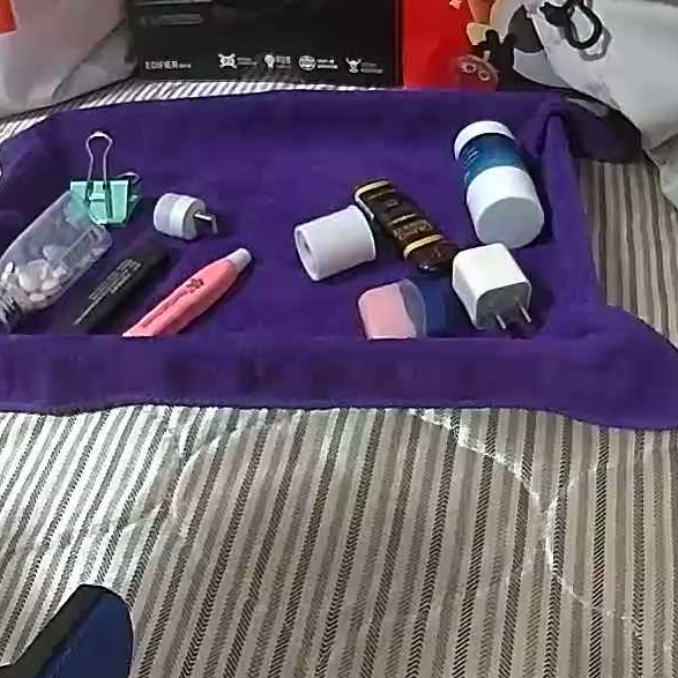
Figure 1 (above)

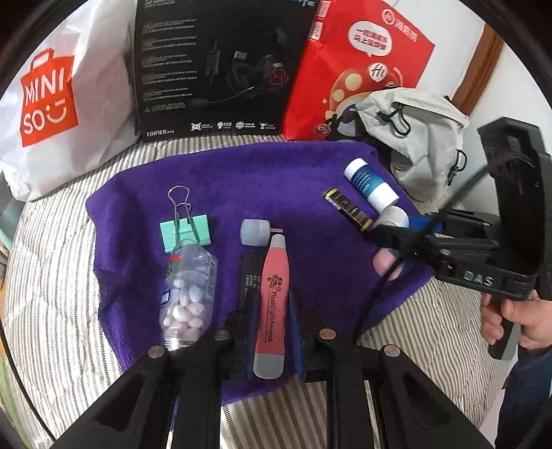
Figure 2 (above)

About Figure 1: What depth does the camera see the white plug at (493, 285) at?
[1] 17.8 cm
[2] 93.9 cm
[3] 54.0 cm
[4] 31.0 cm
[4]
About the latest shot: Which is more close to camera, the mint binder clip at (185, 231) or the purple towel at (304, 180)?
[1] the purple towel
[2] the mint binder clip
[2]
